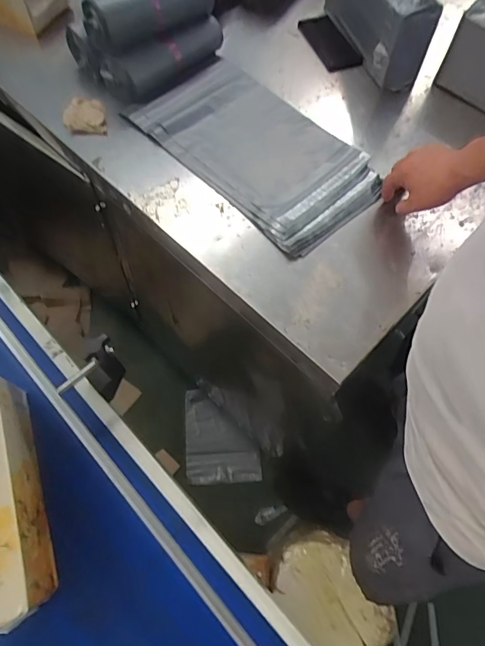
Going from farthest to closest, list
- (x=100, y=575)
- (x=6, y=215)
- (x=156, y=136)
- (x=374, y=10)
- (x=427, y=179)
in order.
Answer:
(x=6, y=215)
(x=374, y=10)
(x=156, y=136)
(x=100, y=575)
(x=427, y=179)

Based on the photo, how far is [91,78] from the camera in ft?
2.948

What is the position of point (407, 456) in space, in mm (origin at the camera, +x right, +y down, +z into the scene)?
(195, 158, 519)

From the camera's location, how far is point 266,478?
1.320 metres

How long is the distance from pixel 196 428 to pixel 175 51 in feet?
3.387

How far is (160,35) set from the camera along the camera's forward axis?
2.802ft

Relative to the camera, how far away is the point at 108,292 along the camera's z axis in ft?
5.023

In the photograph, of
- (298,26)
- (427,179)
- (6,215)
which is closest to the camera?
(427,179)

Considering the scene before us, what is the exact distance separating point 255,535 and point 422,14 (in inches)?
49.81

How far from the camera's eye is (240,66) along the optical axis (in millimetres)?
903

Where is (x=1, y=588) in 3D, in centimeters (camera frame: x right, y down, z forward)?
(-28.8, 31.7, 52.4)

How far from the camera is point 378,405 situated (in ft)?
4.337

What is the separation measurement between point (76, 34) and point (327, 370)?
2.500 feet

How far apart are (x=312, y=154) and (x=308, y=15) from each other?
1.566ft

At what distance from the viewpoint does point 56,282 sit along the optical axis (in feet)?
5.367

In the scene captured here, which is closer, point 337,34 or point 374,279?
point 374,279

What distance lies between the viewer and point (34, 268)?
1.583 metres

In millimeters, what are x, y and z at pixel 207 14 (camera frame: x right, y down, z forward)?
(-69, -614, 873)

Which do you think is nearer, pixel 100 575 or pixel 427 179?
pixel 427 179

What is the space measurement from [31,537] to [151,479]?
18.7 centimetres

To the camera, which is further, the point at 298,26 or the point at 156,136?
the point at 298,26

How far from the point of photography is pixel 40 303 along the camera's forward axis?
5.112 ft

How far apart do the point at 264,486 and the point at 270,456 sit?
8.7cm
